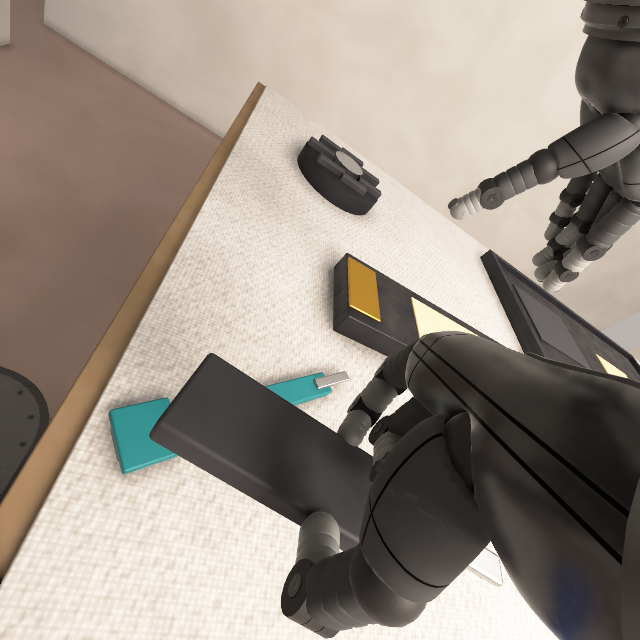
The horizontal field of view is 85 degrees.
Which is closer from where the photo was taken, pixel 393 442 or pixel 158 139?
pixel 393 442

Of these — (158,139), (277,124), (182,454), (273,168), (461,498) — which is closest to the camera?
(461,498)

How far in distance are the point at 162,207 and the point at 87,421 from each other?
1.412 meters

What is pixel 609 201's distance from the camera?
0.223 m

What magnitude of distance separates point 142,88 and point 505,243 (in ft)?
8.123

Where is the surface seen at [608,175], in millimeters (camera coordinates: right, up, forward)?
(180, 90, 217)

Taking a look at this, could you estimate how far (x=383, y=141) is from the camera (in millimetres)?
2035

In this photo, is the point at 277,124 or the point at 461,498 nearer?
the point at 461,498

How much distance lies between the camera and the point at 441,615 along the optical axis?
30.2 cm

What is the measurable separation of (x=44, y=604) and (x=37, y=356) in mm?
913

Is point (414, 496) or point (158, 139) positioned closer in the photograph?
point (414, 496)

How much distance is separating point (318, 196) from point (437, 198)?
1.900 meters

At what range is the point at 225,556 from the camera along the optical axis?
236mm

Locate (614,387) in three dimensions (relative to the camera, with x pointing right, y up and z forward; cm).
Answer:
(4.8, -1.1, 5.7)

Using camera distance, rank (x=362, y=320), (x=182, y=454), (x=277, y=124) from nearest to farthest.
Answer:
1. (x=182, y=454)
2. (x=362, y=320)
3. (x=277, y=124)

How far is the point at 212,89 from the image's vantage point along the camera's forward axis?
187.5cm

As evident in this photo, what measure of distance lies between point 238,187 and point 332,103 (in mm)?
1725

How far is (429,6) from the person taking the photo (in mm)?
1602

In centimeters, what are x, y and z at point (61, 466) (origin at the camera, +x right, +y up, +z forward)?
(-16.4, -9.3, 22.1)

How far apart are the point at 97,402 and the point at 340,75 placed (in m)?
2.067

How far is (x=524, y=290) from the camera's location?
101.7cm

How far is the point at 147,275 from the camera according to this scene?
0.339 metres

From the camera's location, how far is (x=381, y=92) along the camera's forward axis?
1856mm
